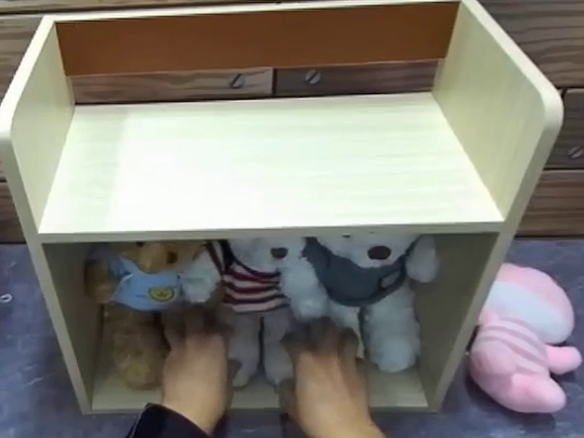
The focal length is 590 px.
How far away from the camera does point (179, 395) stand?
55.6cm

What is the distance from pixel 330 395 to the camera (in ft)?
1.91

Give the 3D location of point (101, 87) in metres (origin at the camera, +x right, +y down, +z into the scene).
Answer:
(-0.238, -0.166, 0.707)

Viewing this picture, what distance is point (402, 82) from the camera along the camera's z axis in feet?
2.49

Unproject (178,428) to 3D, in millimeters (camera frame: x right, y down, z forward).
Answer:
(-101, 185, 517)

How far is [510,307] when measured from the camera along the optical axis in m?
0.75

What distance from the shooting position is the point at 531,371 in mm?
704

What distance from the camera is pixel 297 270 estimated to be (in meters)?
0.65

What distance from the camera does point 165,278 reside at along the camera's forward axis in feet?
2.20

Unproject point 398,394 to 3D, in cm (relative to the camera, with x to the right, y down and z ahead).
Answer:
(11.6, 19.8, 71.2)

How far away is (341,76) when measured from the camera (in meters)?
0.75

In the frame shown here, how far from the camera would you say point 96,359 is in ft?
2.28
